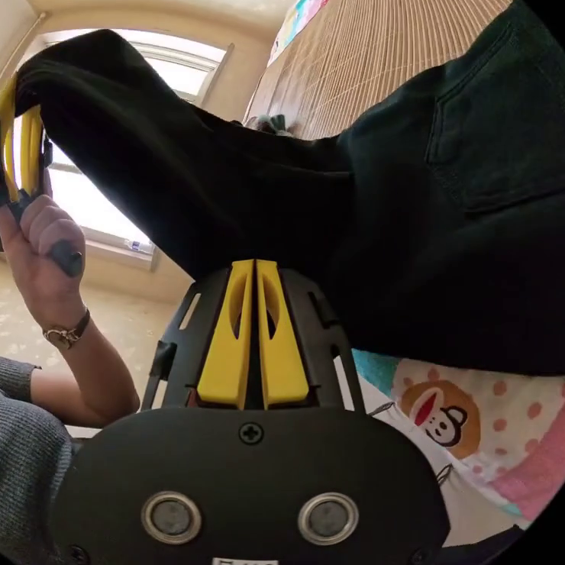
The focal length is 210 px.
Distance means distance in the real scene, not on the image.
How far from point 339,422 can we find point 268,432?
0.062 ft

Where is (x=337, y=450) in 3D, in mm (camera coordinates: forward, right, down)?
(44, 15, 42)

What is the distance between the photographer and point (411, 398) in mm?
100

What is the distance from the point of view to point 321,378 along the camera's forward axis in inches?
2.64

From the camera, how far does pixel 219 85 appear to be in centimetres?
103.9

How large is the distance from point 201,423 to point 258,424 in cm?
1.4

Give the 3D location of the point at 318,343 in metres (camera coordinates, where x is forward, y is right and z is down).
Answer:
(0.078, 0.013, 0.022)

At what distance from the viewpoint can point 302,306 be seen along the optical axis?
90 millimetres

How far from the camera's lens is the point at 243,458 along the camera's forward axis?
4.1cm

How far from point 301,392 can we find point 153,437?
1.77 inches

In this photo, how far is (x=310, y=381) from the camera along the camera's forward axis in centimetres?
6.6

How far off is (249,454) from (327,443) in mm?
19

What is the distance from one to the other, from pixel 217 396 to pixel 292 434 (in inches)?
0.99

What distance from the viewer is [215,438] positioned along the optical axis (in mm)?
43

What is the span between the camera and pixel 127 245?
1305 millimetres

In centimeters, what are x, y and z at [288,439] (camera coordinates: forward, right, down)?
(4.6, 0.3, 3.9)

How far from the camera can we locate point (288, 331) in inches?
3.19
